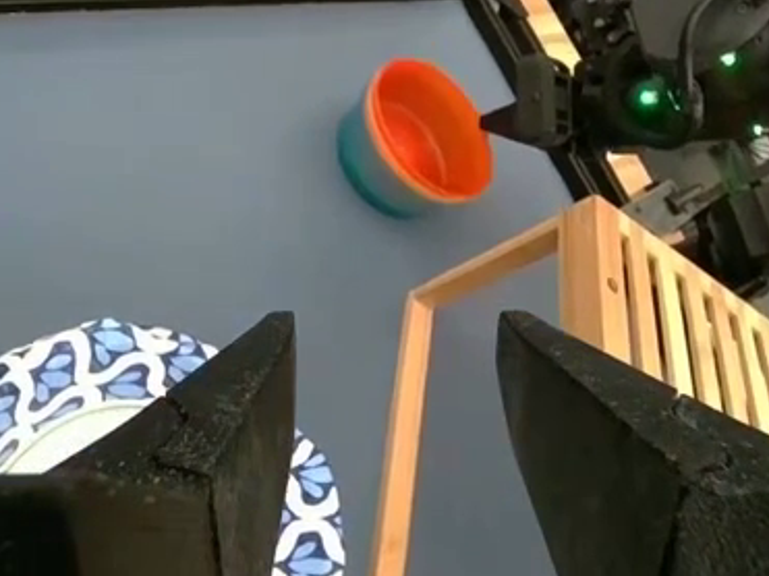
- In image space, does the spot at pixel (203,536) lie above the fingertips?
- No.
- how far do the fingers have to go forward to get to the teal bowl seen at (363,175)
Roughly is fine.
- 0.39 m.
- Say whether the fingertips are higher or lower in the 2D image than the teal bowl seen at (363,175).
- Lower.
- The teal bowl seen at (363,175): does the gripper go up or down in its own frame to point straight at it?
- Down.
